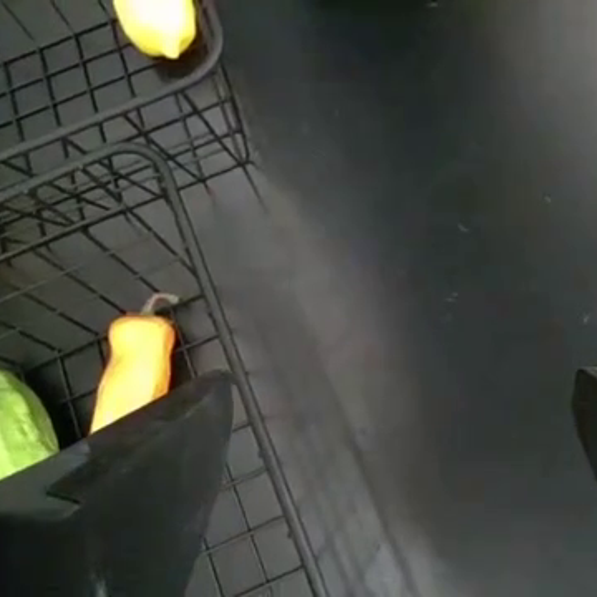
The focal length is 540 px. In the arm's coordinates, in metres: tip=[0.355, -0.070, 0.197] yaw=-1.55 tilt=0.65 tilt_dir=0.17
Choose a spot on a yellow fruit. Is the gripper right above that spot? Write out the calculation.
Yellow fruit: at (165, 43)
Spot straight below the gripper: (420, 432)
Gap right in the picture ≈ -0.159 m
Gap up in the picture ≈ 0.246 m
Picture right, in the arm's axes = (cos(yaw), sin(yaw)) = (cos(-1.55), sin(-1.55)) = (0.021, -1.000)
Picture up, in the arm's axes = (-sin(yaw), cos(yaw)) = (1.000, 0.021)
Move = gap right · picture right + gap up · picture up = -0.159 · (0.021, -1.000) + 0.246 · (1.000, 0.021) = (0.243, 0.164) m
New position = tip + move = (0.355, -0.070) + (0.243, 0.164) = (0.598, 0.094) m
Length of the move = √(0.243² + 0.164²) = 0.293 m
Lined up (within 0.02 m)? 0.293 ≥ 0.02, so no
